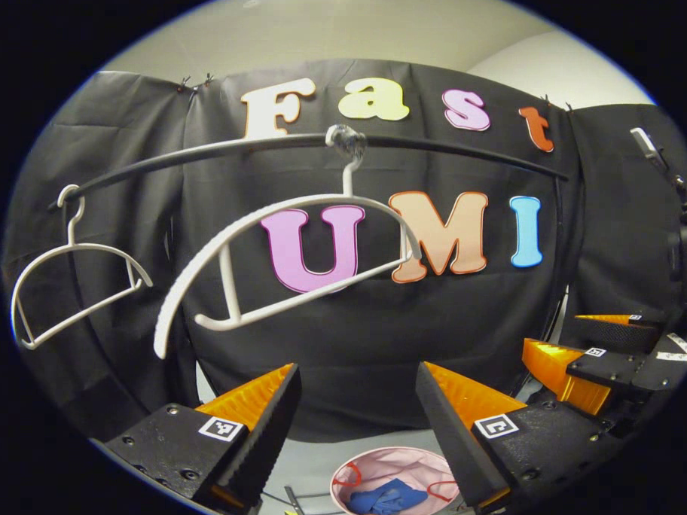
Point (264, 341) is how far from the camera? Tell me briefly. -> Approximately 70.0 cm.
Can you tell if point (400, 94) is closer to the camera than point (358, 403)? -> Yes
What's the camera depth reading for point (450, 294)? Tell me briefly. -> The depth is 68.7 cm.
the depth at point (468, 123)? Tell me briefly. -> That's 63.8 cm.
Checking: how far is point (268, 274) from my camera right now? Tell me briefly. -> About 69.3 cm.
Please tell me the depth of point (309, 151) as seen from the camera. Tell me briefly. -> The camera is 65.6 cm from point (309, 151).
What's the straight distance from point (268, 274) over to point (309, 151)? Tell me briefly. -> Straight line: 43.5 cm.
